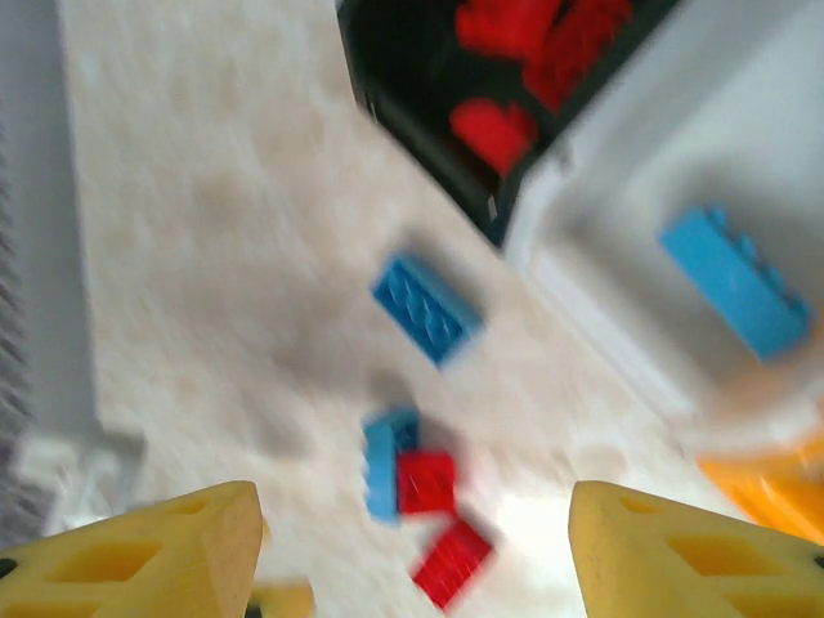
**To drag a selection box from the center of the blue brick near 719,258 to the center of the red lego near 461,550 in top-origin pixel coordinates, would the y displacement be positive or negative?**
positive

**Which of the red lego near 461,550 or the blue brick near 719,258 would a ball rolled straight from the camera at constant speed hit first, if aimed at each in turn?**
the blue brick

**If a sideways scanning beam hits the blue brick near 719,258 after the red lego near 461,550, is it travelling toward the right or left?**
right

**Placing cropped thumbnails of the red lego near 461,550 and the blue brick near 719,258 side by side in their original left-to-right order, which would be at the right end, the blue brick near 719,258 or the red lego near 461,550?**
the blue brick

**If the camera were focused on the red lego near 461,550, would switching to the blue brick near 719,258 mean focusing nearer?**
yes

